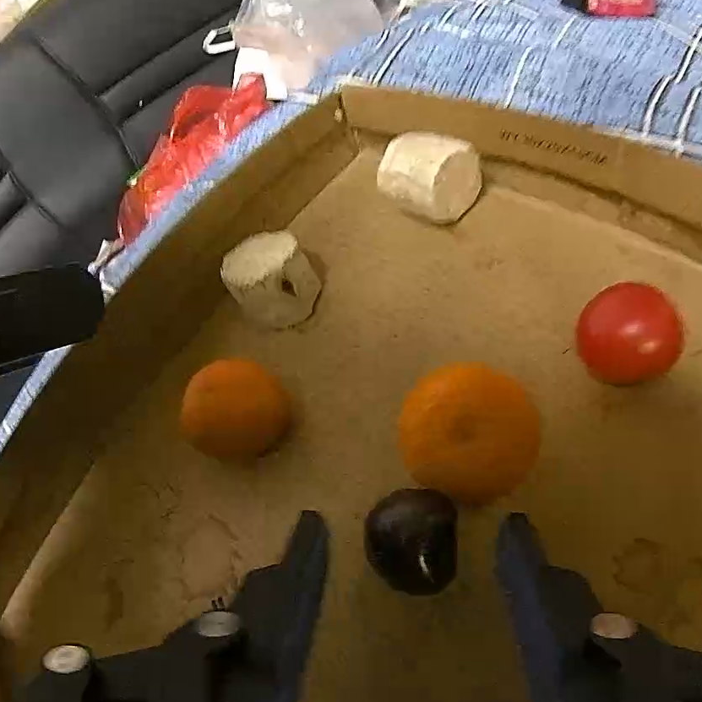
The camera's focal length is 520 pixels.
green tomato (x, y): Green tomato not found.
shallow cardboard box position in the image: (568,151)
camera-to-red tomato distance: 5 in.
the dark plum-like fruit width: 1 in.
